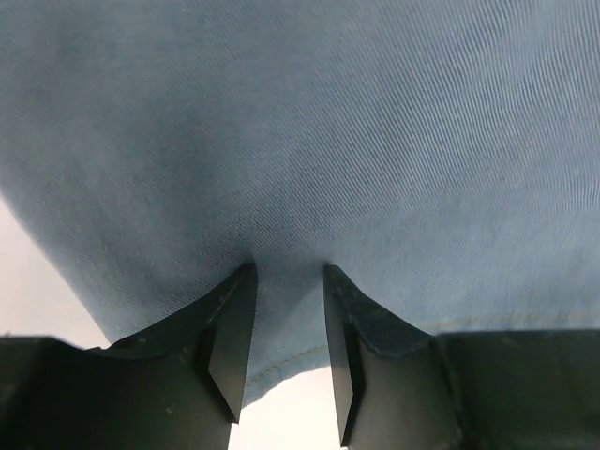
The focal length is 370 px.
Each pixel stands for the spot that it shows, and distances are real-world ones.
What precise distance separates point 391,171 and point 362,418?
9.0cm

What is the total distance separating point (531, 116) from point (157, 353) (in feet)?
0.460

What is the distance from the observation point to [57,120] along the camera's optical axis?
0.111 m

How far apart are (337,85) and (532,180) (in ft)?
0.291

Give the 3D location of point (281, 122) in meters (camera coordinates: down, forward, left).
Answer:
(-0.035, 0.119, 0.007)

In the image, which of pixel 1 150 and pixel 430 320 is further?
pixel 430 320

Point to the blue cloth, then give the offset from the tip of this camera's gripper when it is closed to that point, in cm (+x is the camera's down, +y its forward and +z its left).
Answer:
(328, 123), offset (-5.2, -2.8, -1.4)

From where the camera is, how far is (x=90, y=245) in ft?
0.449

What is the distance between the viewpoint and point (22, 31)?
9.4cm

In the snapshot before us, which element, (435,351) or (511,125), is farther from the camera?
(511,125)

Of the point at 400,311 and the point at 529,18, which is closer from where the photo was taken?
the point at 529,18

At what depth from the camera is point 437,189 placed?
14.0 cm

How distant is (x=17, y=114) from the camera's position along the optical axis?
0.108 m

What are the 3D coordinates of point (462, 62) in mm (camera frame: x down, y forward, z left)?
(-53, 116, -51)

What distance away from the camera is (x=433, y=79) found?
0.117 metres

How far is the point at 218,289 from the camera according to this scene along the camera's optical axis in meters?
0.113

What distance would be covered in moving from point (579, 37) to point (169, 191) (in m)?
0.142

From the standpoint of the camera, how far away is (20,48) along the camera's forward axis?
9.7cm
